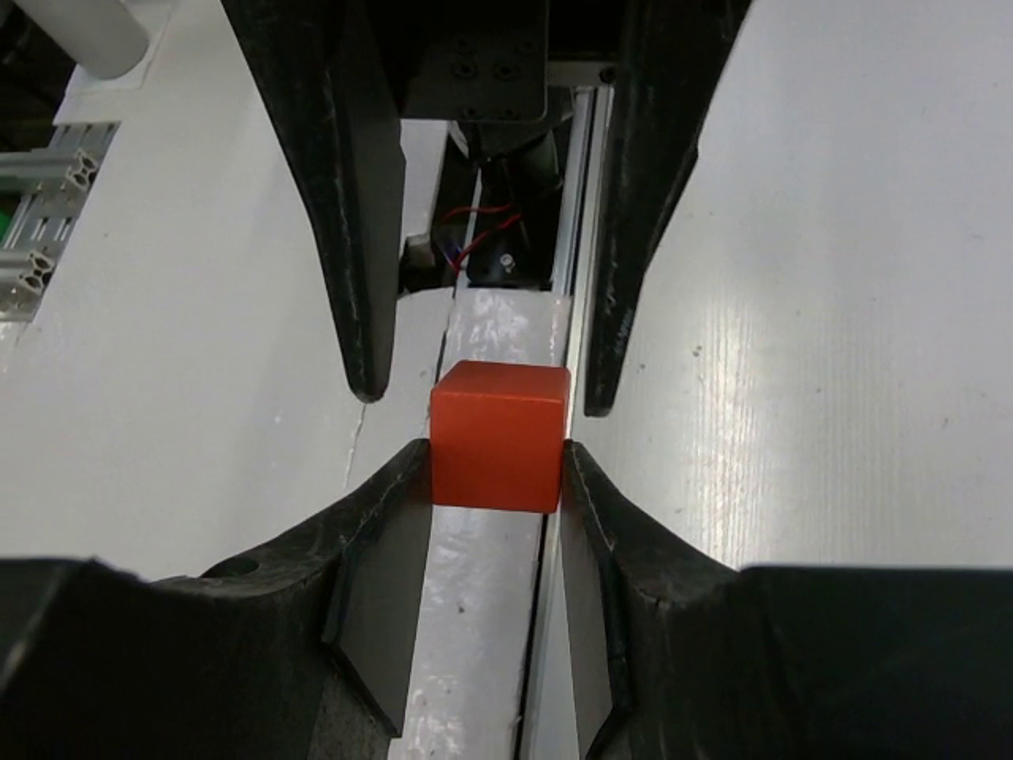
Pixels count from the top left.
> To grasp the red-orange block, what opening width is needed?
3.0 centimeters
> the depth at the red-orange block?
13.8 centimeters
